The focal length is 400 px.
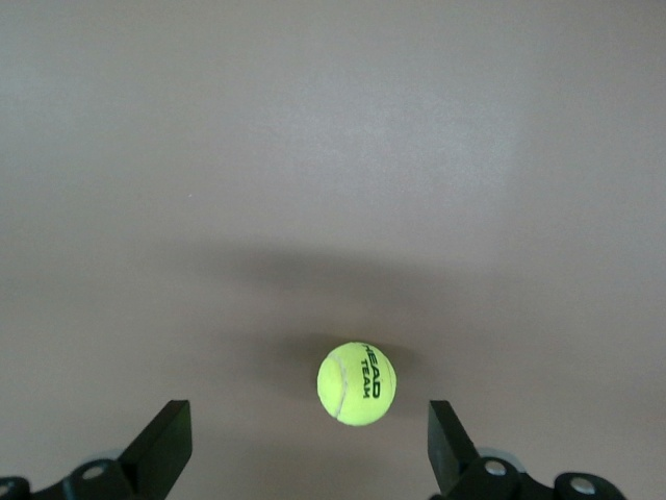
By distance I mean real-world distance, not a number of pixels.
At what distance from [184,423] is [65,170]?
31.3 cm

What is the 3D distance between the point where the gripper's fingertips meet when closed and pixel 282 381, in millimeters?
222

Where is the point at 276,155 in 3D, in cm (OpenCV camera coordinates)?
(-5.1, -8.5, 34.5)

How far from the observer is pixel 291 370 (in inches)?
14.69

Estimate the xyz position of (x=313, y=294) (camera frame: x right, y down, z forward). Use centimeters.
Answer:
(-2.0, 3.6, 36.2)

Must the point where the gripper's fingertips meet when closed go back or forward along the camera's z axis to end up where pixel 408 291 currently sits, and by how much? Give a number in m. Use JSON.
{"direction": "forward", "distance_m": 0.193}

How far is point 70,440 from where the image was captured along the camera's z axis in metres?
0.395

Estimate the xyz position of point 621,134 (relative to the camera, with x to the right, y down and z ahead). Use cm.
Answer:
(23.4, -9.8, 32.7)

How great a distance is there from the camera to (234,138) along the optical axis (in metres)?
0.345

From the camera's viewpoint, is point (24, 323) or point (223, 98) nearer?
point (223, 98)

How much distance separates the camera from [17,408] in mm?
393

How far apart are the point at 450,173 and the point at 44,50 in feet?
1.184

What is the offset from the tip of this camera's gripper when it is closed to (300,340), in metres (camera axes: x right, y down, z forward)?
(-0.022, 0.016, 0.205)

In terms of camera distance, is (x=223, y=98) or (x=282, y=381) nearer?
(x=223, y=98)

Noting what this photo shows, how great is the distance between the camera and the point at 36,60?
0.343 m

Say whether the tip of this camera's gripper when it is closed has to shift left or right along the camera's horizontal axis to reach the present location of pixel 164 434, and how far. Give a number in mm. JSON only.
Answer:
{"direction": "left", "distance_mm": 44}

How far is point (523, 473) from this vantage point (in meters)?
0.103

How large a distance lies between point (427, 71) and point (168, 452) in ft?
1.046

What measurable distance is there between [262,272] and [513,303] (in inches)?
8.80

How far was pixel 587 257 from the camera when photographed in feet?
1.128

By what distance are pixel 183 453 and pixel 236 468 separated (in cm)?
28.6

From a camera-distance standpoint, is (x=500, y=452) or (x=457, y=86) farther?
(x=500, y=452)

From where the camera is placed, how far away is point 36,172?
35.8cm

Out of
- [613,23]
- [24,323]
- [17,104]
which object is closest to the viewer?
[613,23]

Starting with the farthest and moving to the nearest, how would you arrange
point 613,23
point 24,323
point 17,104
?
point 24,323 > point 17,104 > point 613,23

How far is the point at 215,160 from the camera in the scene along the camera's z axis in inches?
13.72

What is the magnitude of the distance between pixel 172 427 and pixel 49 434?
1.211ft
